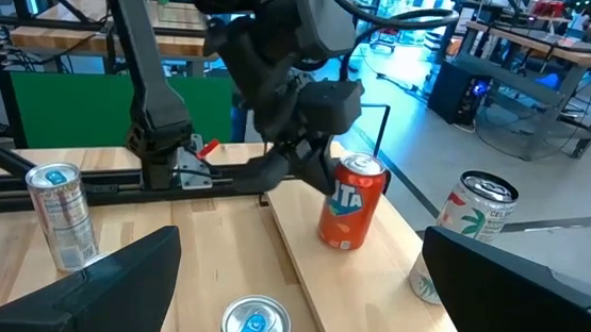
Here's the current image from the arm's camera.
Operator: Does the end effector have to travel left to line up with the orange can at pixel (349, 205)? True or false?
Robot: false
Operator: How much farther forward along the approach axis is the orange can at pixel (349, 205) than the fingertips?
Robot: 28.6 centimeters
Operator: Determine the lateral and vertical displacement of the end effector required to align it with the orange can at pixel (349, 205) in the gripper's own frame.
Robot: right 7.5 centimeters and down 11.4 centimeters
